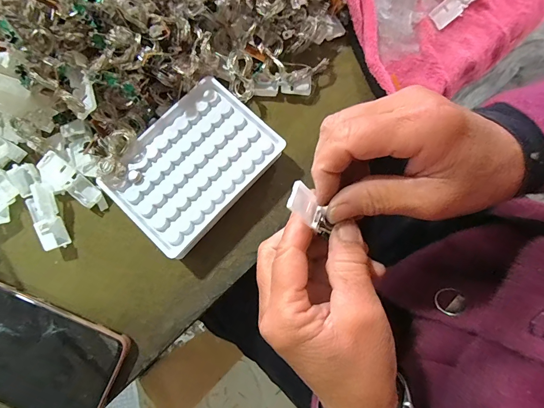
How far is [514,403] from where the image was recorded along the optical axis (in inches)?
7.94

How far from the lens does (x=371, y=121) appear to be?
0.183 meters

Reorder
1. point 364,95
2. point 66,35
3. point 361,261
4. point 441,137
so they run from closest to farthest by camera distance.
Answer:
1. point 441,137
2. point 361,261
3. point 66,35
4. point 364,95

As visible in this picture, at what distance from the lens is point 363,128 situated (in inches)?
7.17

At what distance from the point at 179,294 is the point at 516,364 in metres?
0.245

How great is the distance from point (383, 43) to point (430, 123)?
0.187 m

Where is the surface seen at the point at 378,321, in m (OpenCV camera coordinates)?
(0.059, 0.065, 0.184)

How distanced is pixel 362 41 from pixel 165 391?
0.781 meters

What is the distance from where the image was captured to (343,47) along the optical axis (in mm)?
324

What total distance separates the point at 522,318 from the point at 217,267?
223mm

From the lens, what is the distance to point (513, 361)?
0.214 m

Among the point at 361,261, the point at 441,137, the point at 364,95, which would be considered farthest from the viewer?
the point at 364,95

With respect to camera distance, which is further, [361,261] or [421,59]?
[421,59]

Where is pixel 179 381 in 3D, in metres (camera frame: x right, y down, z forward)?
(-0.208, 0.399, 0.748)

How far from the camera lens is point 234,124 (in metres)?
0.281

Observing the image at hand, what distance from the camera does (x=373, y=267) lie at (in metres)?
0.225

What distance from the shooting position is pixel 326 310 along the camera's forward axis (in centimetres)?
19.9

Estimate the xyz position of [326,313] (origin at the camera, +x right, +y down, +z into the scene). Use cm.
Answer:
(3.2, 6.5, 19.8)

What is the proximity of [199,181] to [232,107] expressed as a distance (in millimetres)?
71

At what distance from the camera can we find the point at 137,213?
265 millimetres

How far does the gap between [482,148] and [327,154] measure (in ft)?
0.264

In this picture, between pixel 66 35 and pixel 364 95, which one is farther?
pixel 364 95

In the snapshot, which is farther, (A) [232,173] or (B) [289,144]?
(B) [289,144]
